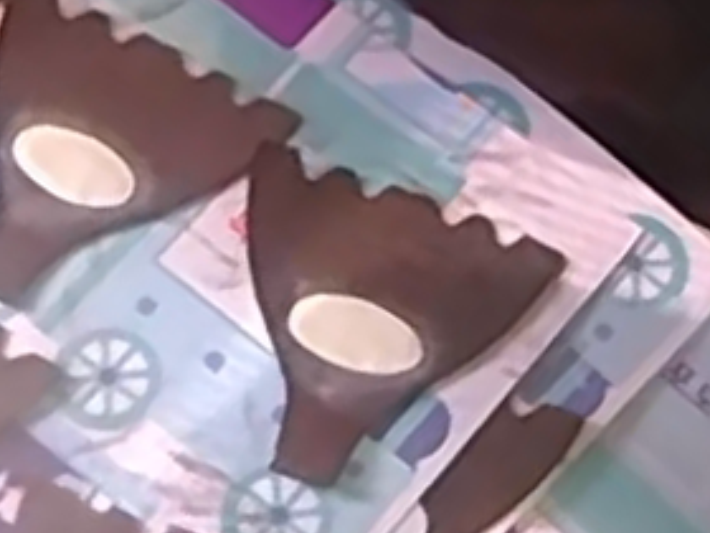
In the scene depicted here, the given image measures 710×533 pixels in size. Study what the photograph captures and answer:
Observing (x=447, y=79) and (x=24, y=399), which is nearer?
(x=24, y=399)

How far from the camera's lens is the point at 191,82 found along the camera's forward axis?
24.42 inches

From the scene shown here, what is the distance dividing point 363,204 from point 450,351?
2.66 inches

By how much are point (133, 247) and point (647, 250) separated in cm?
20.0

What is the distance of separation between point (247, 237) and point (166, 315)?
0.143 feet

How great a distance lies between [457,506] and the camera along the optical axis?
55.5 centimetres

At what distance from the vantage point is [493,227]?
60.2cm

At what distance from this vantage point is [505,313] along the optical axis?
587 millimetres

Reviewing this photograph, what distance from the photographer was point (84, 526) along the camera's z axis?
54.6cm

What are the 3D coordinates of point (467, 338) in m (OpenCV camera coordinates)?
(0.043, 0.028, 0.582)

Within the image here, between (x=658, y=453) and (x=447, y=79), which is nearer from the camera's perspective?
(x=658, y=453)

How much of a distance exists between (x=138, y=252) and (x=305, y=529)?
0.13 meters

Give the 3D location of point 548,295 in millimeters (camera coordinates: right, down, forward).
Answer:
(75, 11, 590)

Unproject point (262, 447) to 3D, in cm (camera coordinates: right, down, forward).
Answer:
(-3.4, 6.7, 56.1)

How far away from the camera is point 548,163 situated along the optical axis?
0.61 m

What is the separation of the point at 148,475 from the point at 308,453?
5.9 cm

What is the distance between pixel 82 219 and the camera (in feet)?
1.96

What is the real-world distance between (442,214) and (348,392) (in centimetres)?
8.3

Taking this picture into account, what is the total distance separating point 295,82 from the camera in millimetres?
626

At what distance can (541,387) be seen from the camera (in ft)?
1.89
